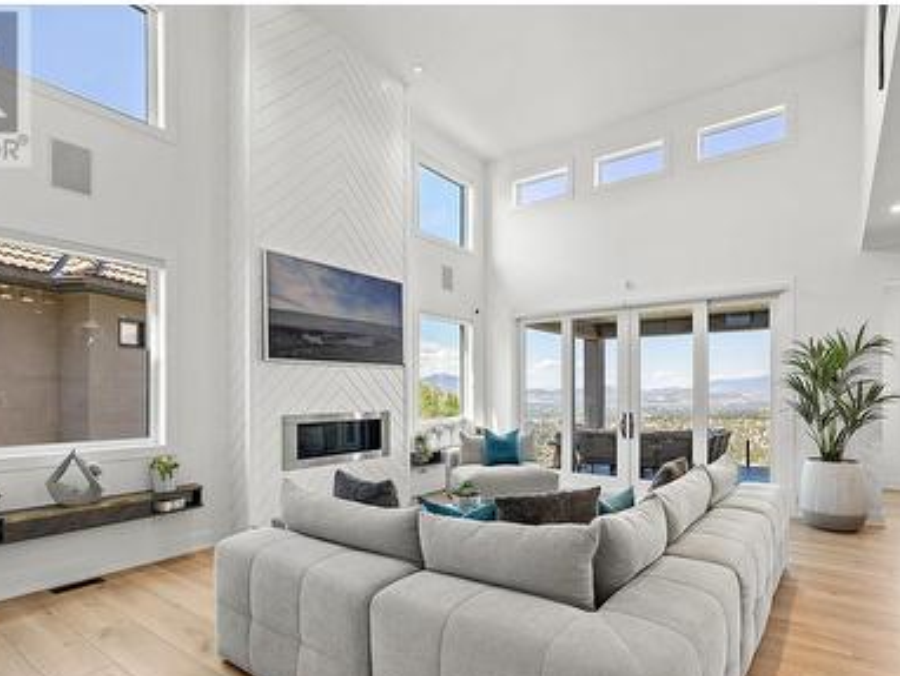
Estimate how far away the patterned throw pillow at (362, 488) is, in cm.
269.1
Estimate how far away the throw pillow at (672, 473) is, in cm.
294.3
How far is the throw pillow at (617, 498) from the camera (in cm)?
248.6
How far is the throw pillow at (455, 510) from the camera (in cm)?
226.8
